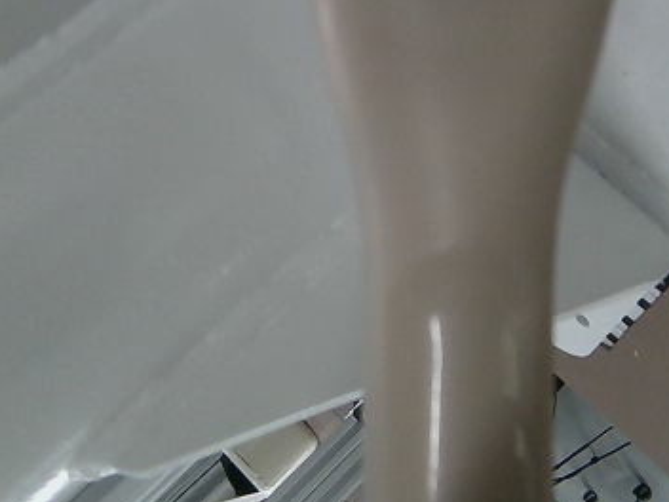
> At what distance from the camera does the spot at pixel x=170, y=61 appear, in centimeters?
approx. 19.9cm
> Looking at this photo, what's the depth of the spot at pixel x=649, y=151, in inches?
approx. 8.8in
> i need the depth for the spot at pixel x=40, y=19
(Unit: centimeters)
approx. 18.2cm
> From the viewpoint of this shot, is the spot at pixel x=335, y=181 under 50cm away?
yes
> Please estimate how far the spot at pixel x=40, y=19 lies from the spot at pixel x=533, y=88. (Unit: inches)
approx. 4.0in
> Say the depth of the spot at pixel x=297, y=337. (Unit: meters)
approx. 0.221m
